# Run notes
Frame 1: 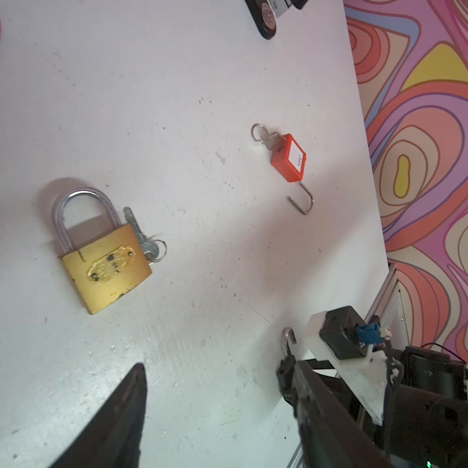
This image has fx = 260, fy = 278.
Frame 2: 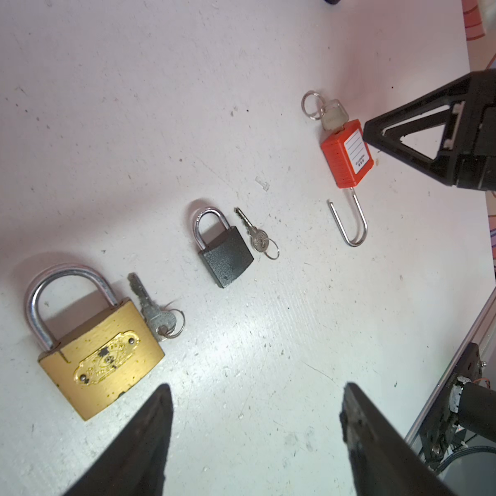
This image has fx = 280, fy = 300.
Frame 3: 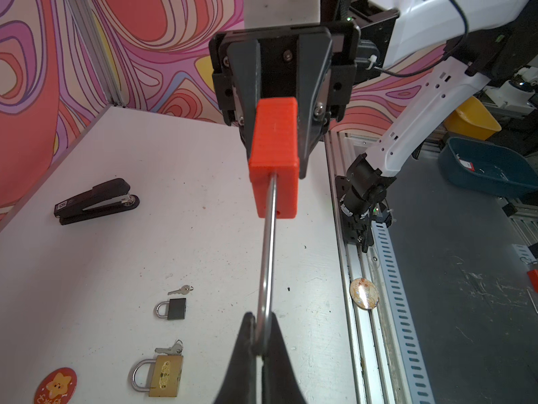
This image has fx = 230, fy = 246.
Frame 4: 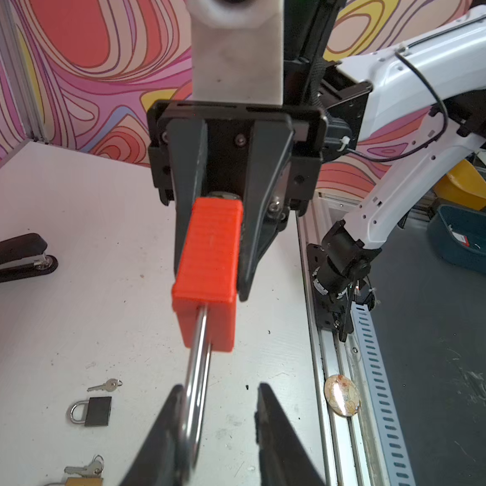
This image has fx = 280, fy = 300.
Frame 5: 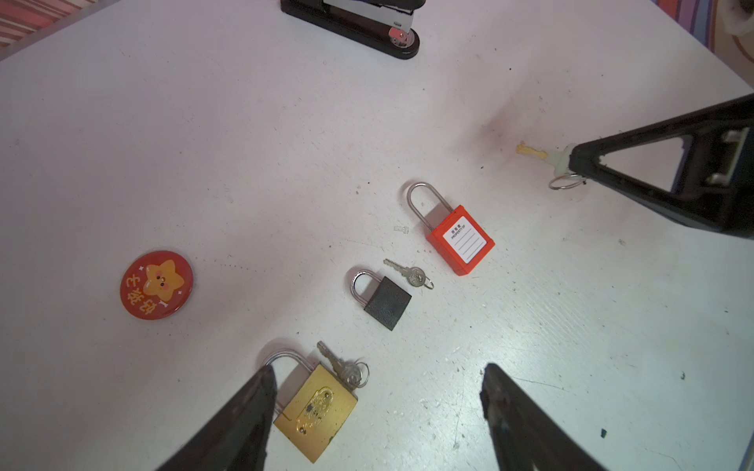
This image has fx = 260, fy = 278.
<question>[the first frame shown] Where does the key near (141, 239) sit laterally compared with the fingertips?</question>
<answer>Left 0.059 meters</answer>
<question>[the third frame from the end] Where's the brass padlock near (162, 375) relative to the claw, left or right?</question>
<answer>Left</answer>
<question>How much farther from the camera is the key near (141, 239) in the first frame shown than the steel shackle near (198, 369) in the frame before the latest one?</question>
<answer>0.118 meters</answer>
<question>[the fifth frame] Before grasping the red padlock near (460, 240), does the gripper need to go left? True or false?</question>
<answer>False</answer>
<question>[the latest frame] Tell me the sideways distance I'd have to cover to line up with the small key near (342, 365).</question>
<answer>Left 0.027 meters</answer>
